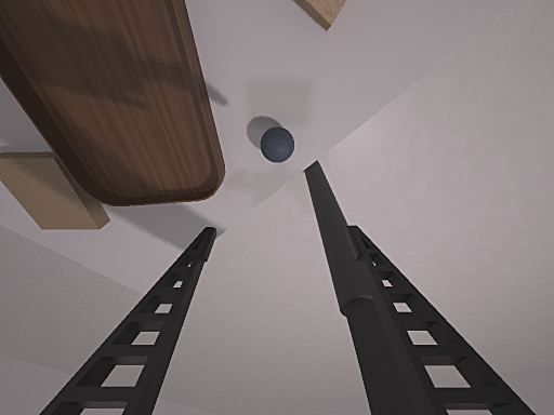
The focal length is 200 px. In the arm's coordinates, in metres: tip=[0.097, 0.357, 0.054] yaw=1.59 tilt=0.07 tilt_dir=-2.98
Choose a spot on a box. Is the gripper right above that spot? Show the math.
Box: pixel (50, 192)
Going straight down, the gripper lands at: (280, 161)
Gap right in the image ≈ -0.309 m
Gap up in the image ≈ -0.040 m
Image right, in the arm's axes = (cos(yaw), sin(yaw)) = (cos(1.59), sin(1.59)) = (-0.019, 1.000)
Image up, in the arm's axes = (-sin(yaw), cos(yaw)) = (-1.000, -0.019)
Move = gap right * image right + gap up * image up = -0.309 * (-0.019, 1.000) + (-0.040) * (-1.000, -0.019) = (0.046, -0.308) m
New position = tip + move = (0.097, 0.357) + (0.046, -0.308) = (0.143, 0.049) m
Length of the move = sqrt(0.046^2 + (-0.308)^2) = 0.311 m
Lined up (within 0.02 m)? 0.311 >= 0.02, so no
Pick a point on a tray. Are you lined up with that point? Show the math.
Tray: pixel (115, 95)
Going straight down, the gripper lands at: (280, 161)
Gap right in the image ≈ -0.183 m
Gap up in the image ≈ 0.069 m
Image right, in the arm's axes = (cos(yaw), sin(yaw)) = (cos(1.59), sin(1.59)) = (-0.019, 1.000)
Image up, in the arm's axes = (-sin(yaw), cos(yaw)) = (-1.000, -0.019)
Move = gap right * image right + gap up * image up = -0.183 * (-0.019, 1.000) + 0.069 * (-1.000, -0.019) = (-0.066, -0.184) m
New position = tip + move = (0.097, 0.357) + (-0.066, -0.184) = (0.031, 0.173) m
Length of the move = sqrt((-0.066)^2 + (-0.184)^2) = 0.195 m
Lined up (within 0.02 m)? 0.195 >= 0.02, so no
